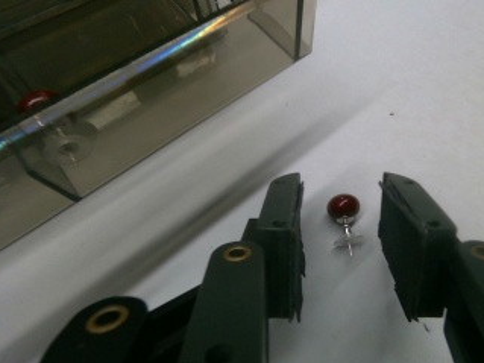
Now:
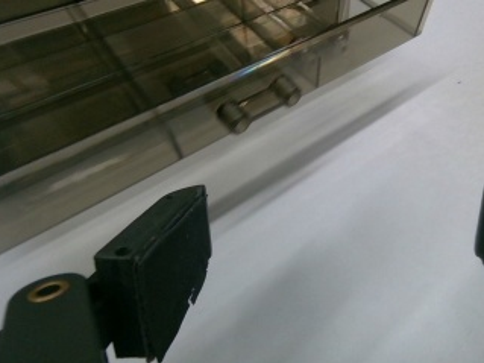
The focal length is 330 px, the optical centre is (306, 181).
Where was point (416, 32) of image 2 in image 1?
[298, 54]
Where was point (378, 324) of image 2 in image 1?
out of view
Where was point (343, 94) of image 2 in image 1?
[201, 147]
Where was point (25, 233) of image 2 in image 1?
out of view
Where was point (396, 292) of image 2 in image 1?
out of view
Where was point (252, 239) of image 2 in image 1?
out of view
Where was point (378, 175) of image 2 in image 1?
hidden
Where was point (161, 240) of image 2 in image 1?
on the gripper
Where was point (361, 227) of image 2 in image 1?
out of view
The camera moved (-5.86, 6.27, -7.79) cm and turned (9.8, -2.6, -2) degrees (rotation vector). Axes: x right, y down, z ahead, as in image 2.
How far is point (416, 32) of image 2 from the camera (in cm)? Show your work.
Same point in image 1: (298, 54)
Lens distortion: small
Corrected for the turn = (298, 54) rotated by (-9.8, 2.6, 2) degrees = (316, 115)
Disparity in x = 316 - 416 = -100 px
Pixels from centre = 316 - 306 = 10 px
Depth = (focal length * move right - pixels from centre * move ahead) / disparity = (330 * (-5.86) - 10 * (-7.79)) / (-100) = (-1933.8 - (-77.9)) / (-100) = -1855.9 / (-100) = 18.6 cm
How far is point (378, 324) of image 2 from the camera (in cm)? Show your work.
Same point in image 1: out of view, so can't triangulate
Depth: about 13.0 cm
